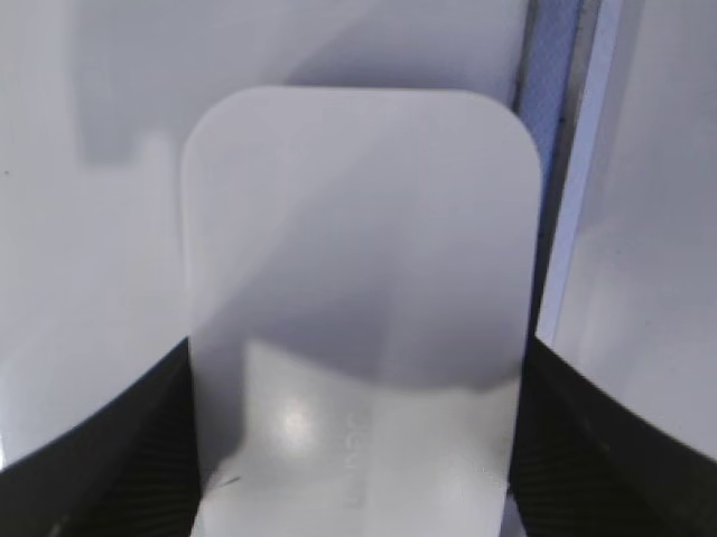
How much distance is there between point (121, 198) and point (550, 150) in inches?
4.06

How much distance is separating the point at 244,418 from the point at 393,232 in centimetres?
4.4

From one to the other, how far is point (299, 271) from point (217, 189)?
0.020 metres

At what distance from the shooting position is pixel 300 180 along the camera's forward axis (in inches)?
3.69

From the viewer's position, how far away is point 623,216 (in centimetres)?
14.3

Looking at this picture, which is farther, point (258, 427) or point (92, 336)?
point (92, 336)

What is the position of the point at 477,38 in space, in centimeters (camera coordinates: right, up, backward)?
(2.6, 4.7, -12.4)

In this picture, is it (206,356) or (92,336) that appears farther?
(92,336)

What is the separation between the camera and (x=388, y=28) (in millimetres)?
123

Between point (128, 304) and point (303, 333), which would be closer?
point (303, 333)

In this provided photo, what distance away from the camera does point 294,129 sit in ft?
0.303

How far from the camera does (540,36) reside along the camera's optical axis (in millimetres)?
123

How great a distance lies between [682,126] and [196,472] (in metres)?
0.134

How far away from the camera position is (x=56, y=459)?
72 millimetres

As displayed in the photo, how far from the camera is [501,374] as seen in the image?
0.103 meters

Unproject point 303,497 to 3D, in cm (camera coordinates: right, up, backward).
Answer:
(-1.1, -4.8, -10.6)

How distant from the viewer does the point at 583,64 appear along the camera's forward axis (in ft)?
0.409
